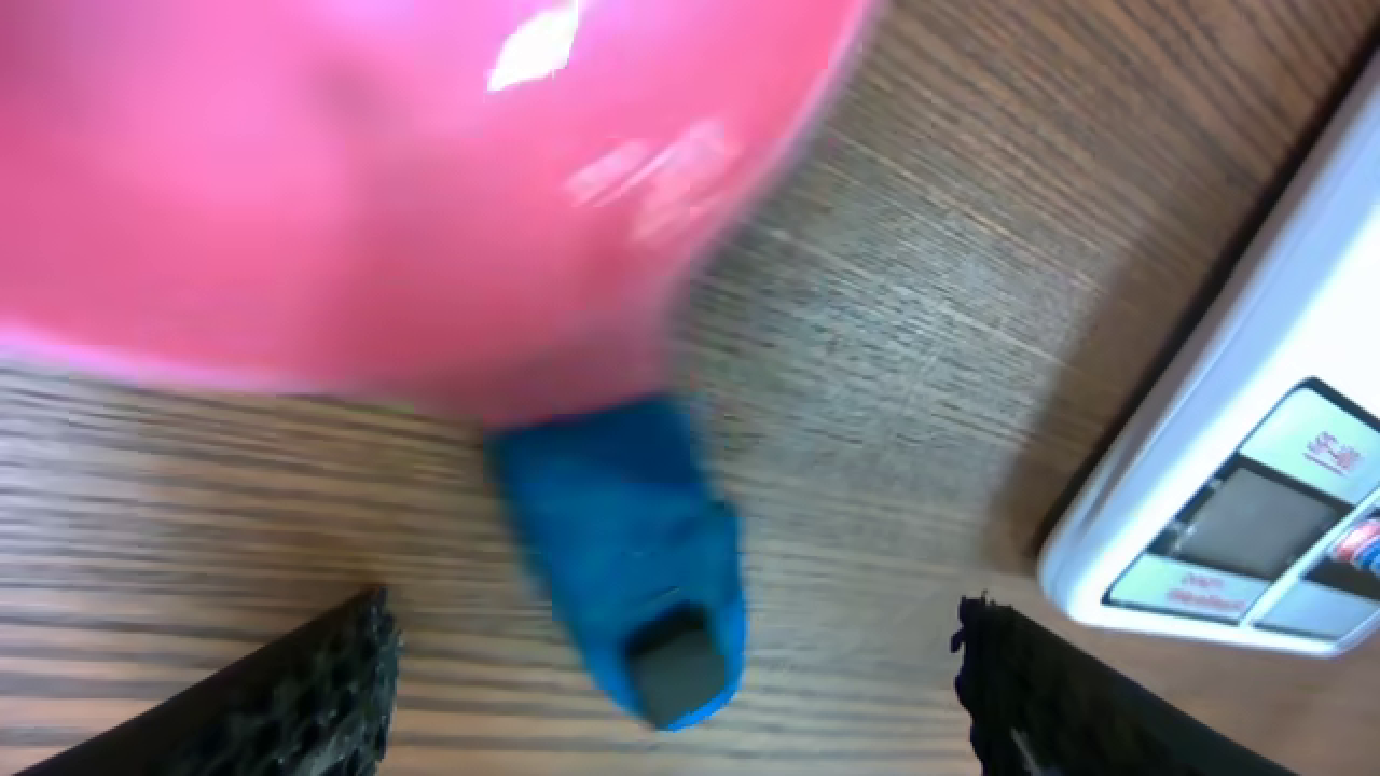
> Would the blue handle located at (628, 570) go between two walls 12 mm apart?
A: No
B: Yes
A
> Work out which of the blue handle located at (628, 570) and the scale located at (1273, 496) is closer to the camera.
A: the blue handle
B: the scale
A
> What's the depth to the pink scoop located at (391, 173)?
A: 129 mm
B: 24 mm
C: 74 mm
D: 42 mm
C
